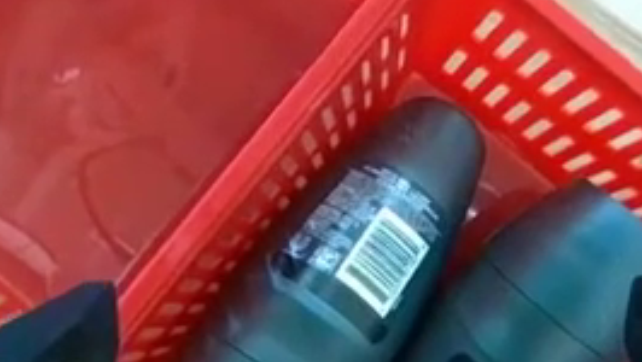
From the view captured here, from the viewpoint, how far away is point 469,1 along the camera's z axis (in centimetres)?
18.4

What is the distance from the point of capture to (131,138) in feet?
0.722

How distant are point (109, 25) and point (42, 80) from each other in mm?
24

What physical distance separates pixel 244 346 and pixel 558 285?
73 millimetres

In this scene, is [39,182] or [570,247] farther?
[39,182]

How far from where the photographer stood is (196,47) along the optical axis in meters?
0.223

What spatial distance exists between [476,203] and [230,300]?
7.7cm

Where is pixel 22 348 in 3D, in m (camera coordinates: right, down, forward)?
(-0.031, 0.018, 0.082)

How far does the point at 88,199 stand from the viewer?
219 mm

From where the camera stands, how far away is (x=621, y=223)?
0.182 meters

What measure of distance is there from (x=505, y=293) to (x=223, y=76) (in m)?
0.098

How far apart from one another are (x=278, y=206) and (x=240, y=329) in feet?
0.105

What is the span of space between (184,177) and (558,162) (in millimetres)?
103

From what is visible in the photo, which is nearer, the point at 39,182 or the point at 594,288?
the point at 594,288

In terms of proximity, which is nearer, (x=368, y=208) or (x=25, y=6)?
(x=368, y=208)

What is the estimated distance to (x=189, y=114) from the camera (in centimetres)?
22.1

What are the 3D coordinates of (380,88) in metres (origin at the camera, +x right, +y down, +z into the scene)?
(0.015, -0.024, 0.205)

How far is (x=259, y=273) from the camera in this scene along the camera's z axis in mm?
187

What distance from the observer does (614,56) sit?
171 mm

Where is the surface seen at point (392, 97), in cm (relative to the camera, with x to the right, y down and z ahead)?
(2.0, -2.3, 22.2)

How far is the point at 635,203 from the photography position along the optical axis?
0.204m
